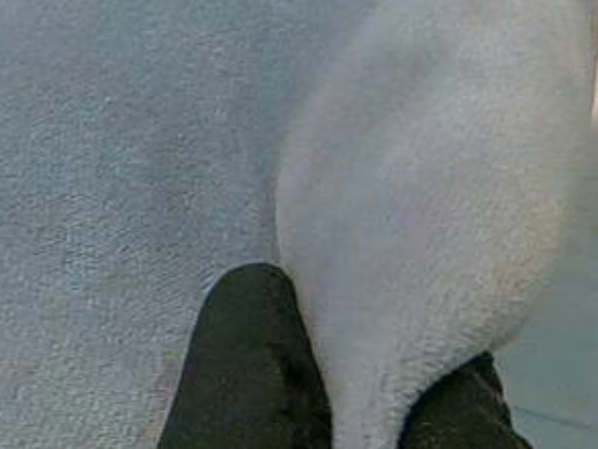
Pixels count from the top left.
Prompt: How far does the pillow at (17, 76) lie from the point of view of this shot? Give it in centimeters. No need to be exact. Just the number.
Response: 11

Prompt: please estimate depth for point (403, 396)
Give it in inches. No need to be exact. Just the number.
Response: 3

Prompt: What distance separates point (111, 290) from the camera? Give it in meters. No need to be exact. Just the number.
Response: 0.10

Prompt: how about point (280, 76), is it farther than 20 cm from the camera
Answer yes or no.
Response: no

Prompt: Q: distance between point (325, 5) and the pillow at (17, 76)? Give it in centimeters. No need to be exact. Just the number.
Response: 4

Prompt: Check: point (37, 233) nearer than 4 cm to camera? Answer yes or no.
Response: no

